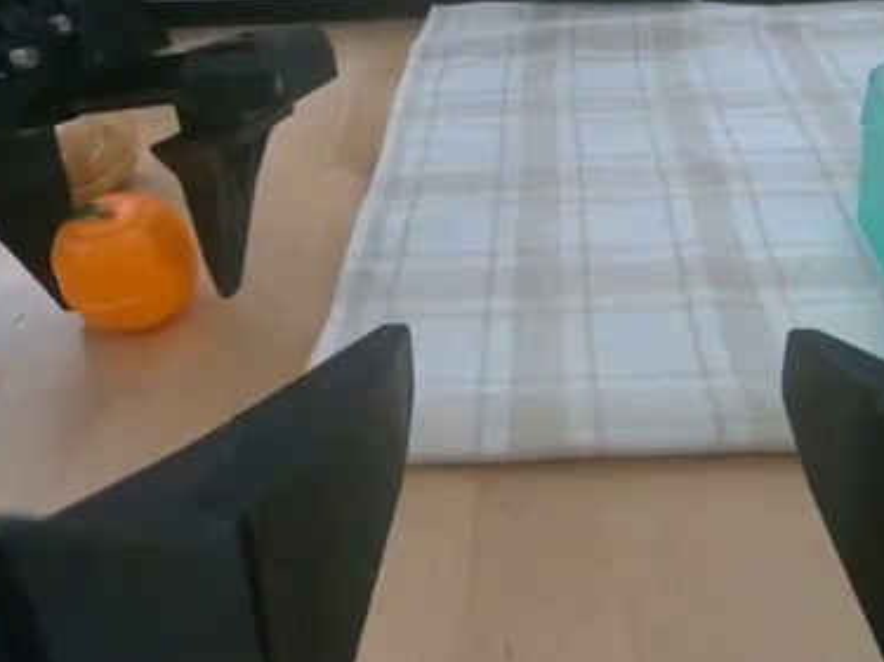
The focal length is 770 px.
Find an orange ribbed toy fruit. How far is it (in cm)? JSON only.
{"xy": [121, 250], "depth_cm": 29.2}
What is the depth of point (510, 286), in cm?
31.8
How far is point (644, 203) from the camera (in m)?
0.360
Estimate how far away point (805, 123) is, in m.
0.406
